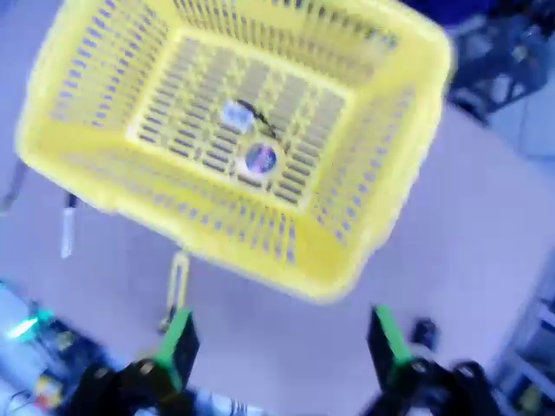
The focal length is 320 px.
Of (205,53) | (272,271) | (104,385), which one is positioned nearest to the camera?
(104,385)

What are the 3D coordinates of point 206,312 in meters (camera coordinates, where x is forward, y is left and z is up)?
(0.440, 0.090, -0.137)

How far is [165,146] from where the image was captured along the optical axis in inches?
15.20

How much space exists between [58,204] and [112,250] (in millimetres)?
126

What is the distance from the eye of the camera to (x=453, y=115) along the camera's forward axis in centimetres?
35.7

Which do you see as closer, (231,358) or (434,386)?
(434,386)

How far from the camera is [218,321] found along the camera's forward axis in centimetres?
44.1

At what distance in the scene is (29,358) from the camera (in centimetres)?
51.4

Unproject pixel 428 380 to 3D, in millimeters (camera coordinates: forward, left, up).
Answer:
(82, -51, -51)

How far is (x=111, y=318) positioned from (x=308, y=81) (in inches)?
17.87

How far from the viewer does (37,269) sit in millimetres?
457

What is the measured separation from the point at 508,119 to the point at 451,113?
1.06 meters

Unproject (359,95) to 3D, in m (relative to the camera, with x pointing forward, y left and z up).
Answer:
(0.349, -0.108, 0.146)

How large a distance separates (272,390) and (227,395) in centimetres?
7.7

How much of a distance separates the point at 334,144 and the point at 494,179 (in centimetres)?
24.9

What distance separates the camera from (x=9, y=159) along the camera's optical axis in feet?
1.42

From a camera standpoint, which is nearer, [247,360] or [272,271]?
[272,271]

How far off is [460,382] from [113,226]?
0.45 metres

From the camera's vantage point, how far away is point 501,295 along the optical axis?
0.40 m

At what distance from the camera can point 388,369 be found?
0.320ft

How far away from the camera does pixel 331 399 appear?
0.45 meters

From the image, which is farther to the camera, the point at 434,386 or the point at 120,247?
the point at 120,247

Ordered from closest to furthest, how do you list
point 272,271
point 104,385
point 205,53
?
1. point 104,385
2. point 272,271
3. point 205,53
